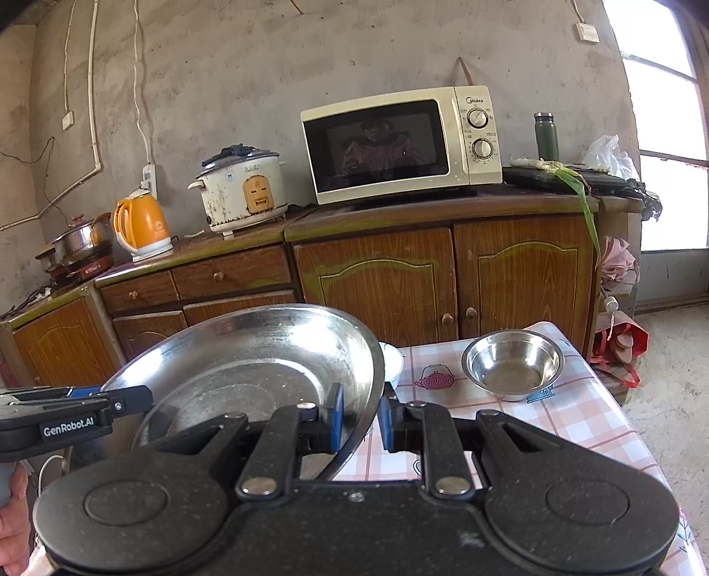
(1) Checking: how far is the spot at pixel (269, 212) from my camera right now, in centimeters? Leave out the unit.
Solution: 95
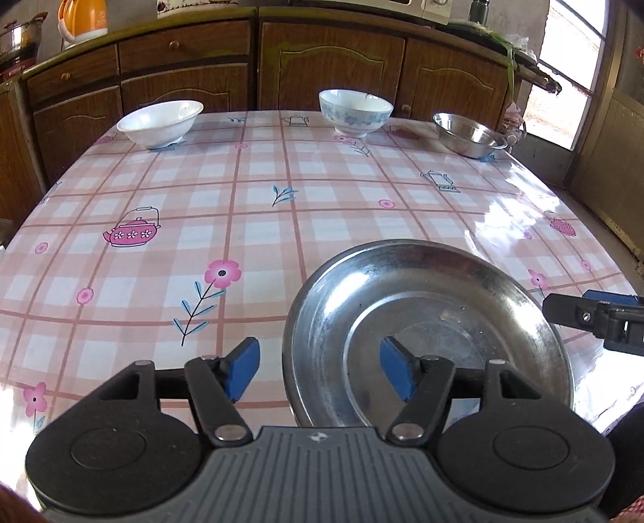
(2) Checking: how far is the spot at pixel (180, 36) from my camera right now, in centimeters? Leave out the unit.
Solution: 51
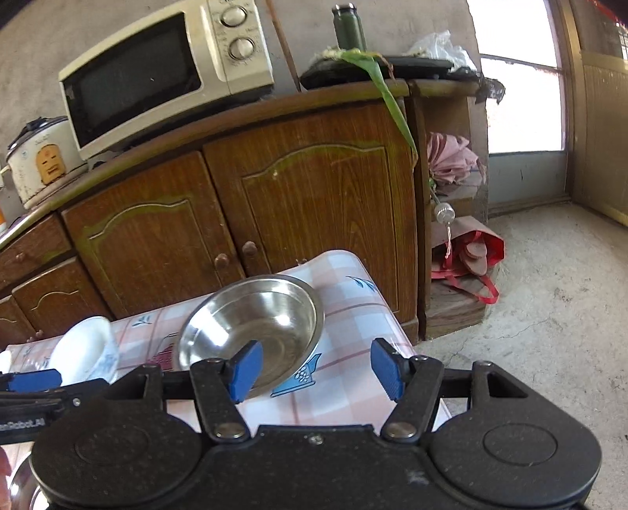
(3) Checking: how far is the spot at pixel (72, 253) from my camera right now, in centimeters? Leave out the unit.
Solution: 52
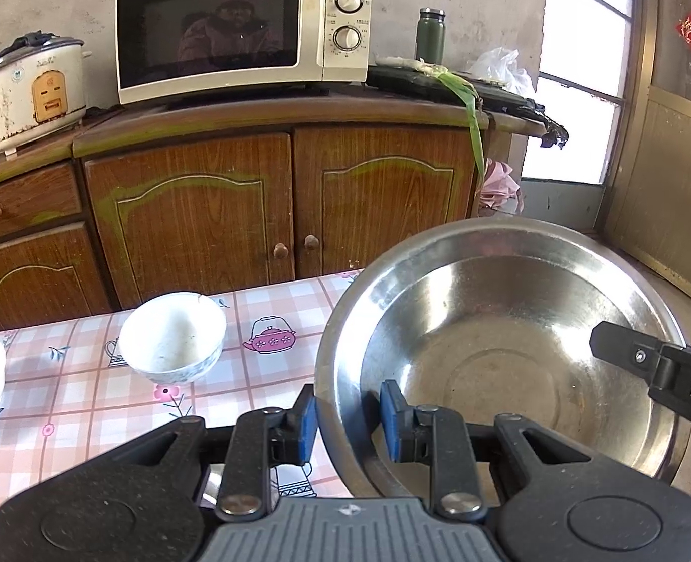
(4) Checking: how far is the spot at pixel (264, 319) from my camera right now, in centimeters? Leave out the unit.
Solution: 50
